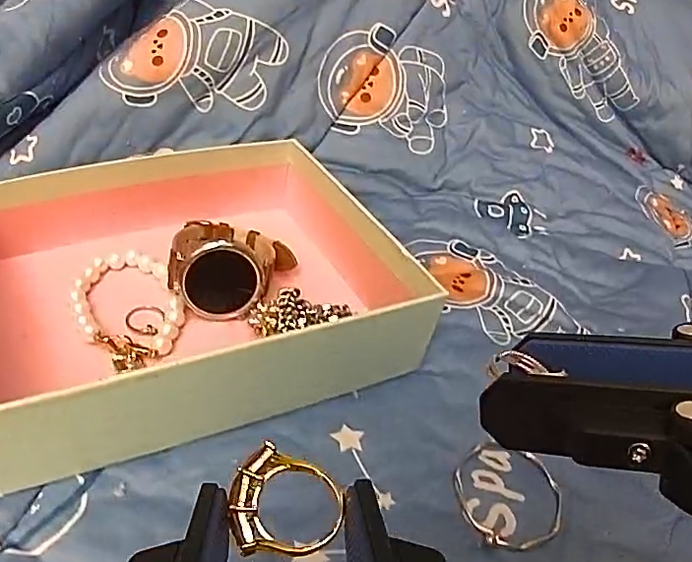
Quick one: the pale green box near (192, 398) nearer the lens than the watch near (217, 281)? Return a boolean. true
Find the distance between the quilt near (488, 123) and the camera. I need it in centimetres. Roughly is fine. It's about 45 cm away.
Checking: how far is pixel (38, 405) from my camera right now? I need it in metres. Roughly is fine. 0.17 m, roughly.
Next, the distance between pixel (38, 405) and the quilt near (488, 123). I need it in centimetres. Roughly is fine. Straight line: 39 cm.
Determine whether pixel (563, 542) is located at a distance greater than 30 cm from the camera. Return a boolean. false
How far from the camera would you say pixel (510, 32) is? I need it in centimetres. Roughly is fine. Pixel (510, 32) sits about 45 cm away.
